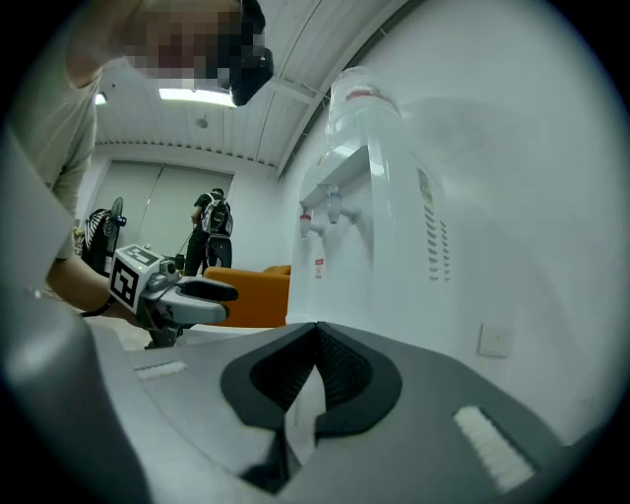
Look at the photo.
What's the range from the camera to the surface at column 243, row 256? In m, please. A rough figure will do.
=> Roughly 2.40 metres.
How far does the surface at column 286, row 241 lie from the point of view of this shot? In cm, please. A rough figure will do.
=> It's roughly 194 centimetres from the lens.
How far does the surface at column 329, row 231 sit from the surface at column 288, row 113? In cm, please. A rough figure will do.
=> About 244 centimetres.
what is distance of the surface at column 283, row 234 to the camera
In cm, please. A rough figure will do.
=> Roughly 217 centimetres.
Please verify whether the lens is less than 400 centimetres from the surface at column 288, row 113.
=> yes
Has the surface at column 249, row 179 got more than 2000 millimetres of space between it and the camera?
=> yes
